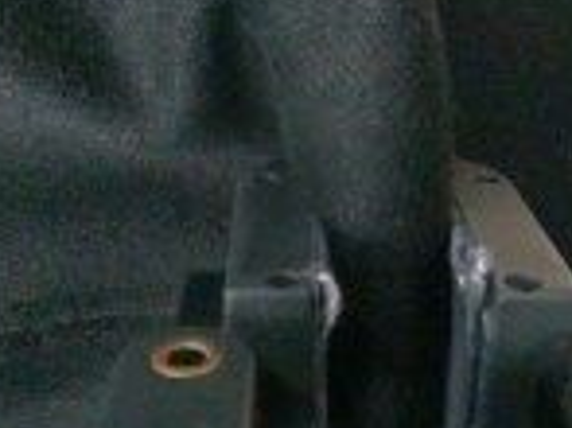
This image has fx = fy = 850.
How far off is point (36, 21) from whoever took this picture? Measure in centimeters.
From where the picture was taken, point (36, 21) is about 13.9 cm away.
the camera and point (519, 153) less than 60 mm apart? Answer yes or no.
No.
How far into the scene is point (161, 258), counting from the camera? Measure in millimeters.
The camera is separated from point (161, 258) by 147 mm.
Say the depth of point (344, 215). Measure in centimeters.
Relative to the camera, point (344, 215) sits at a depth of 9.7 cm.
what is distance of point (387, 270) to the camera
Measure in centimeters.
In this image, the depth of point (387, 270) is roughly 9.7 cm.
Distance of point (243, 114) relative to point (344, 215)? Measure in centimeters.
A straight line from point (344, 215) to point (243, 114) would be 3.9 cm long.
